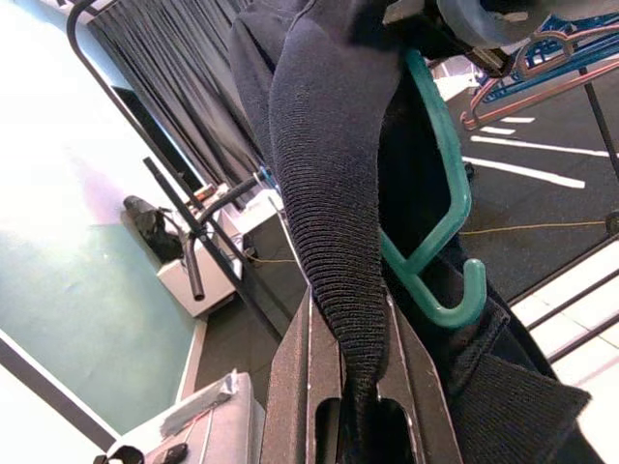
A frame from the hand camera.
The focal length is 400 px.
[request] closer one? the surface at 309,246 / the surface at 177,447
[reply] surface at 309,246
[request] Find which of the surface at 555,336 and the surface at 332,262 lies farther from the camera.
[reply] surface at 555,336
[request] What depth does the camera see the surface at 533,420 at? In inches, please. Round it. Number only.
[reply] 3
